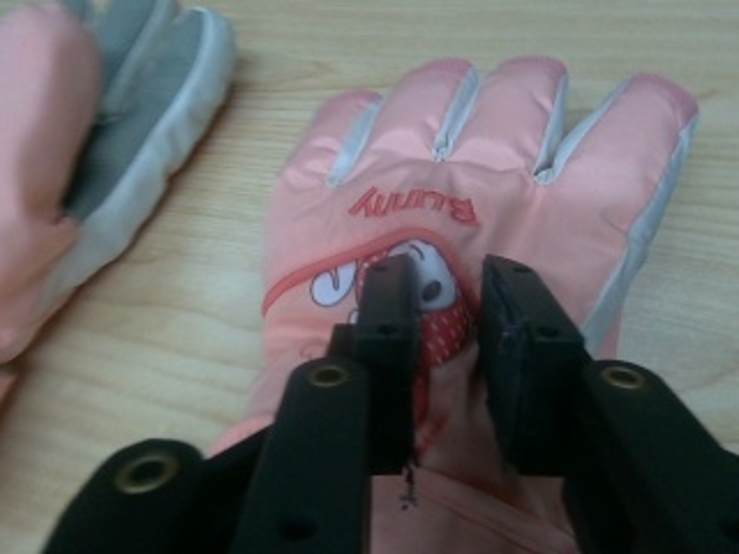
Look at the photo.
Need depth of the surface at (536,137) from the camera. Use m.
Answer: 0.125
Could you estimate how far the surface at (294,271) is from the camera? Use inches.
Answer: 4.9
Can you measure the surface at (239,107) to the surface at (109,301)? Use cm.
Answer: 8.9
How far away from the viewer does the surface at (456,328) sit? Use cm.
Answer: 9.9
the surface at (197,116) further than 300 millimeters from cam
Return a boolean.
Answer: False
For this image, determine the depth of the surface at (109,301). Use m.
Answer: 0.170
